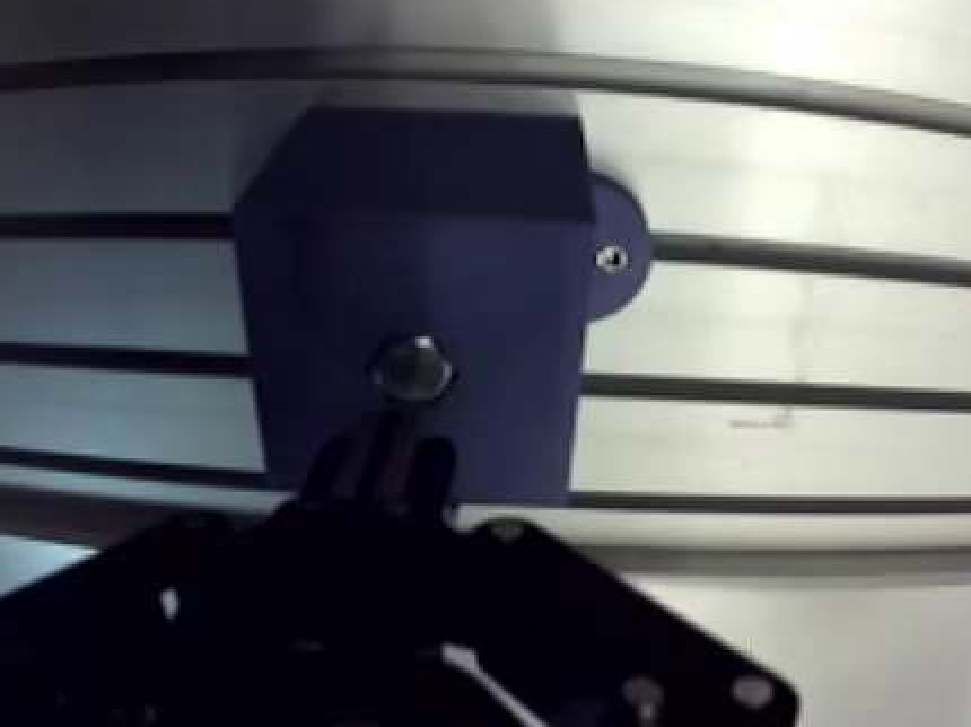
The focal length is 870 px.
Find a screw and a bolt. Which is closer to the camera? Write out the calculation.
Screw: at (619, 253), depth ≈ 24.0 cm
Bolt: at (409, 369), depth ≈ 18.4 cm
Comparison: 18.4 < 24.0
Closer to the camera: bolt
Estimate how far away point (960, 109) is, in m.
0.227
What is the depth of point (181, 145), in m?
0.227
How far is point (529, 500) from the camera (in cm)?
20.3
